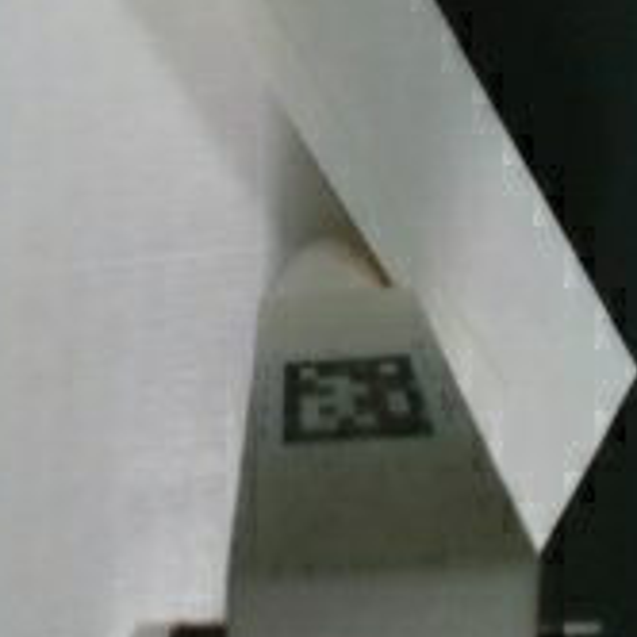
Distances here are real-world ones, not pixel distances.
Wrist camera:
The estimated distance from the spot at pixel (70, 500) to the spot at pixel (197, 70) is 7 centimeters.
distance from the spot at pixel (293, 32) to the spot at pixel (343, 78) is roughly 1 centimeter
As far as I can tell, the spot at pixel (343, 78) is 12 centimeters from the camera.
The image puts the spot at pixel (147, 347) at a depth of 15 centimeters.
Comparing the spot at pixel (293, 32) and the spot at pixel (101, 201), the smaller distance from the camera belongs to the spot at pixel (293, 32).
